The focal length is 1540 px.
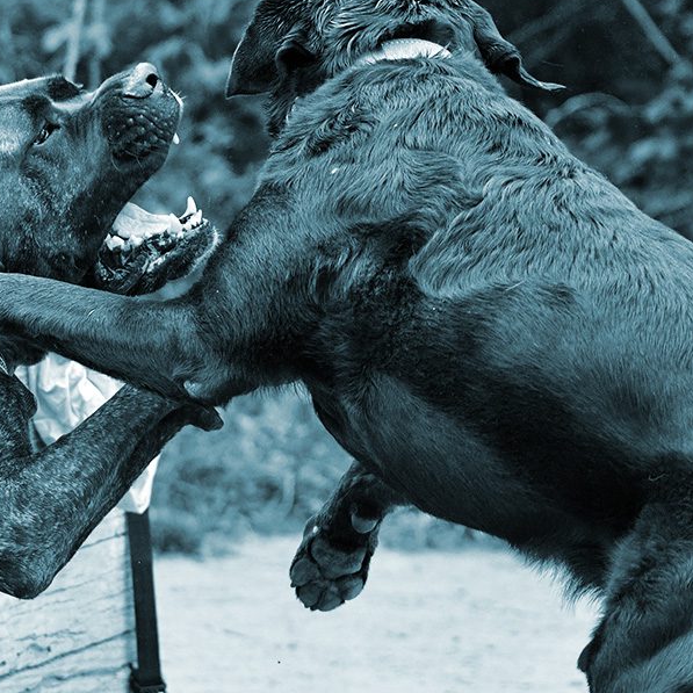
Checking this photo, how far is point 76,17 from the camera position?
28.0 feet

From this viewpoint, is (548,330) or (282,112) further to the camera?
(282,112)

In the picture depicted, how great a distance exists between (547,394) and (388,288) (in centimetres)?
36

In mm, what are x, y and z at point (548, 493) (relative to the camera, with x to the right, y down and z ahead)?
(339, 248, 2588)

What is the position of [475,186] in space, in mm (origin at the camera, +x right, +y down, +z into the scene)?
(228, -283, 2744)

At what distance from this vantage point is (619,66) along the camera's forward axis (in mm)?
9130

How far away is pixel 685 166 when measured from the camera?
29.2 feet

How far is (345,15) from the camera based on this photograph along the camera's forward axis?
304 centimetres

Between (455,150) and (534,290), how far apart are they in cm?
34

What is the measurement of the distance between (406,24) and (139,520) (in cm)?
168

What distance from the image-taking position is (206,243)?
3479 mm

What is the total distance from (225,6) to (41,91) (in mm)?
5711

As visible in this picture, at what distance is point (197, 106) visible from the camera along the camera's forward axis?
368 inches

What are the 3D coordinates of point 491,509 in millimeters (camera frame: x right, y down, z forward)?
(253, 283, 2679)

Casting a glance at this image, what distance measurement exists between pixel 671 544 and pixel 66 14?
7.49 metres

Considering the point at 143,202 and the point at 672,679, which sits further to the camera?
the point at 143,202

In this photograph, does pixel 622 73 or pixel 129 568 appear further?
pixel 622 73

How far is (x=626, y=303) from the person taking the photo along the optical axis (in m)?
2.56

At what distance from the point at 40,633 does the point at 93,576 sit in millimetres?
216

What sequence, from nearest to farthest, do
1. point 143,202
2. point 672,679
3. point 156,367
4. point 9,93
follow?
point 672,679
point 156,367
point 9,93
point 143,202

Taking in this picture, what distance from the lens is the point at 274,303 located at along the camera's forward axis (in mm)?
2766

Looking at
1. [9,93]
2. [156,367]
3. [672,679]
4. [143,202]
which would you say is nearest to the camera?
[672,679]

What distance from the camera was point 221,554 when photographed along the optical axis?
7301 mm
